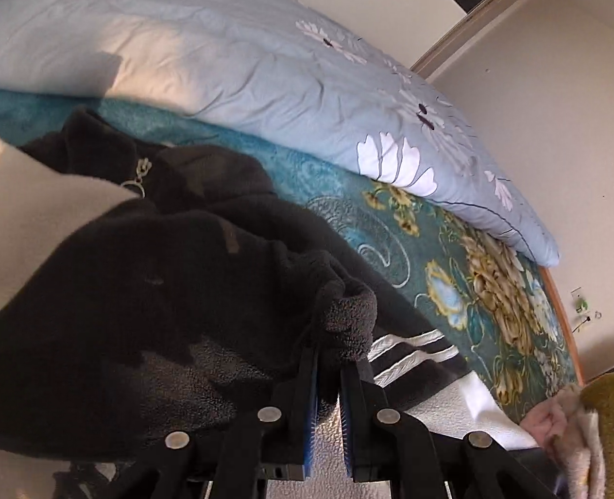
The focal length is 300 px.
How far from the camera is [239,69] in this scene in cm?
25.7

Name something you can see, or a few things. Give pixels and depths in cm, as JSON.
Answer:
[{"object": "black sleeve cuff", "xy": [348, 319], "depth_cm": 11.8}]

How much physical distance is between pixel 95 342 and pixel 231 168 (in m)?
0.14

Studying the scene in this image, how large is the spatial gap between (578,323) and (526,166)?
1.24 metres

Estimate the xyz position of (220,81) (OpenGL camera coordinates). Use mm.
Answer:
(-82, 158, -241)

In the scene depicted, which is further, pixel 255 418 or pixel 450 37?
pixel 450 37

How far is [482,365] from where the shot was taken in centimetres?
28.8

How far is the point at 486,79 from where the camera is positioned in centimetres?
218.0

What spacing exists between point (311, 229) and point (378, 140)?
0.672 feet

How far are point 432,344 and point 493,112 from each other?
9.174 feet

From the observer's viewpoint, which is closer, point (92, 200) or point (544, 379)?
point (92, 200)

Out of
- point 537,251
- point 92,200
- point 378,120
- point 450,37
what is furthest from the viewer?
point 450,37

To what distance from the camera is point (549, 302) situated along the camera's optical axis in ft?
2.08

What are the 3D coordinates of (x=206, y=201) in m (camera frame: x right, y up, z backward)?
(-0.059, 0.028, -0.167)

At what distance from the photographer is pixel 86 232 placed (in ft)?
0.37

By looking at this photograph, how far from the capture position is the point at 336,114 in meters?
0.31

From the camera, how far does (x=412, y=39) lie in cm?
133.0

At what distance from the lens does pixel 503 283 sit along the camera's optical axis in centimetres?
45.9
